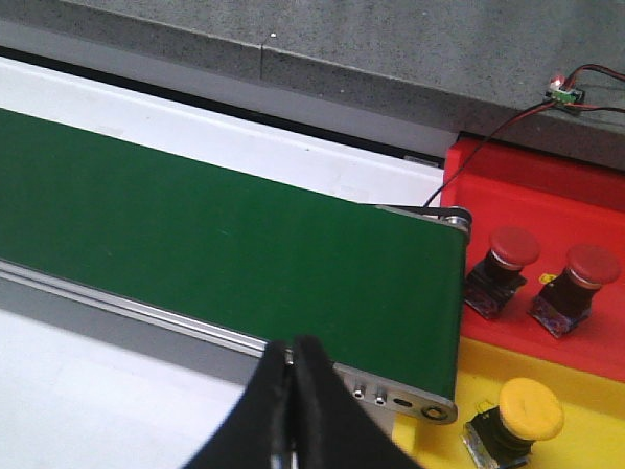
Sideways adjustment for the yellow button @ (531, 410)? Estimate: 13.8 cm to the right.
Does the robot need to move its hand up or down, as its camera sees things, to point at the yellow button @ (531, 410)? The gripper should go down.
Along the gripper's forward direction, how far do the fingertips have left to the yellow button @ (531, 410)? Approx. 15.1 cm.
